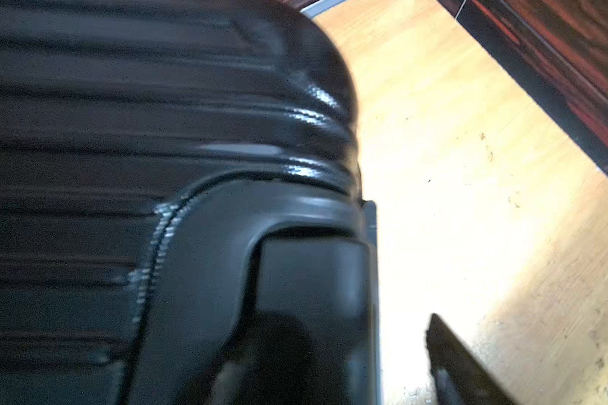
Input: How big is the gap between the gripper tips and the suitcase at (167, 113)?
Output: About 98 millimetres.
